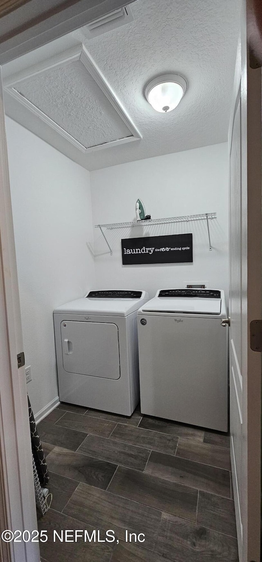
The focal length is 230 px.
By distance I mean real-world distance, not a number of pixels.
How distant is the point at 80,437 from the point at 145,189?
2.41m

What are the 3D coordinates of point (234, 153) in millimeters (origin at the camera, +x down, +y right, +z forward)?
(-566, 460, 1017)

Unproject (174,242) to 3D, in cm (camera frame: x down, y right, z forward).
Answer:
(-41, 47, 244)

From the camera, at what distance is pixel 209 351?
1.67 metres

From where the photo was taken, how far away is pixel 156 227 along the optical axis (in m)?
2.52

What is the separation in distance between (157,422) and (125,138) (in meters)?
2.46

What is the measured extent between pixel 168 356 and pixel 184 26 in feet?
6.39

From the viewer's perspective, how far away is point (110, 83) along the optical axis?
143 cm

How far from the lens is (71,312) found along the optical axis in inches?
79.9

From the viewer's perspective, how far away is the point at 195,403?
1742 millimetres

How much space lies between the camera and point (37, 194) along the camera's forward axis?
195 centimetres

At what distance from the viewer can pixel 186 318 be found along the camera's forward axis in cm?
170

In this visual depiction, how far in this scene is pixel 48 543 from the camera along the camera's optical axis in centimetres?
109

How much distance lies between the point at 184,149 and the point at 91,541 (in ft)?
9.77

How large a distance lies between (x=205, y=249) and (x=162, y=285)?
0.59 metres

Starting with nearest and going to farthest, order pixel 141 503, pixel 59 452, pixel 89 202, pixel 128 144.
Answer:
pixel 141 503
pixel 59 452
pixel 128 144
pixel 89 202

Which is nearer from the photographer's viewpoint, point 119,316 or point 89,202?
point 119,316

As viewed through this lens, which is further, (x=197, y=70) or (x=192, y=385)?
(x=192, y=385)

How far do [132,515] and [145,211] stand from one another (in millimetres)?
2422

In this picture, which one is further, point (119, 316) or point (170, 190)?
point (170, 190)

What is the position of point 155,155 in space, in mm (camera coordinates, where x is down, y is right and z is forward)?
(-1346, 266, 2447)

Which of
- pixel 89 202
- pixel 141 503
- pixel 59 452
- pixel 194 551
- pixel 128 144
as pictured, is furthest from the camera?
pixel 89 202

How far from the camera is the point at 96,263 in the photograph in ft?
9.26
